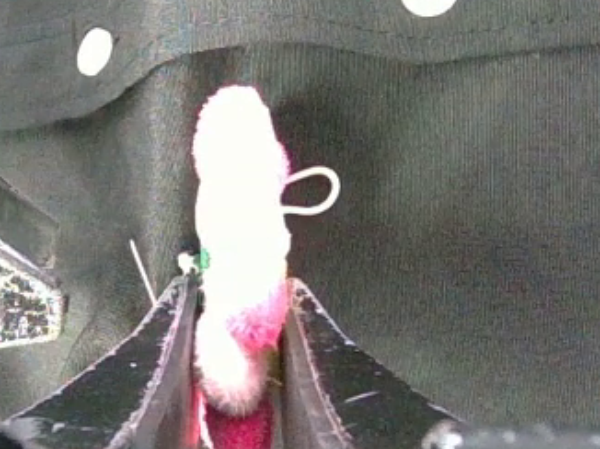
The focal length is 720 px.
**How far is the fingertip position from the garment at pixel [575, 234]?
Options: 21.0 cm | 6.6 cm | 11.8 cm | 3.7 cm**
6.6 cm

